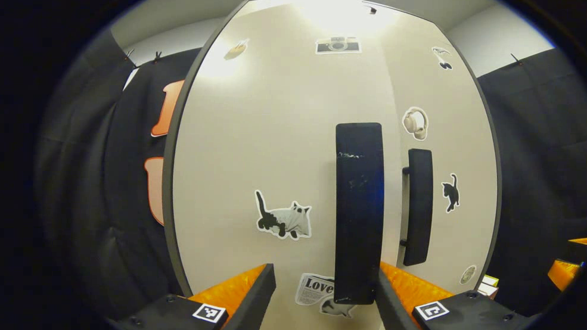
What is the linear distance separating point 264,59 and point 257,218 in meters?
0.234

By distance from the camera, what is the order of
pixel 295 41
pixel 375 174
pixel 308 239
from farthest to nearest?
pixel 295 41 → pixel 308 239 → pixel 375 174

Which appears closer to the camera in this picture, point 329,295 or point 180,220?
point 329,295

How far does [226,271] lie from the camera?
0.177 meters

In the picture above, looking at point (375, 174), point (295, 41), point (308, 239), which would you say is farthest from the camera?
point (295, 41)

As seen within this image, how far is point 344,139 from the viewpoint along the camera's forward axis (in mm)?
135

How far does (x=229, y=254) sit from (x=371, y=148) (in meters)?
0.187

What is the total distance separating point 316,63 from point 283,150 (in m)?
0.137

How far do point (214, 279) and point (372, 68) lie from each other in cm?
34.7

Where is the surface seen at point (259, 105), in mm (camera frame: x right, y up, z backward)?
(-41, 79, -211)

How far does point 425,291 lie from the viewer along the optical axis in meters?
0.067

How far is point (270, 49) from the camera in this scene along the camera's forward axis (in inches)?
9.25

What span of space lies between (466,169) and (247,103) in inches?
13.19

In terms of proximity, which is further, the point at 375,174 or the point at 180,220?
the point at 180,220

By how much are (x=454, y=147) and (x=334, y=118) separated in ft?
0.682

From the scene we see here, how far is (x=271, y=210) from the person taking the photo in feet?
0.592

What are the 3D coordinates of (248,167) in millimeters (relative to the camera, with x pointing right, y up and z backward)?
(-48, -2, -196)

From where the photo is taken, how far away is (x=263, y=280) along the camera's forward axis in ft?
0.368

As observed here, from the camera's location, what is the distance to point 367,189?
123 millimetres

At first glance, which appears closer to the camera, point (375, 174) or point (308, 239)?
point (375, 174)

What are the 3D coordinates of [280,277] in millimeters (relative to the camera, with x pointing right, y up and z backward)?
(-17, -129, -163)

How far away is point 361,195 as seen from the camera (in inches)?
4.85

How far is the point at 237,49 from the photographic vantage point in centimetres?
25.4
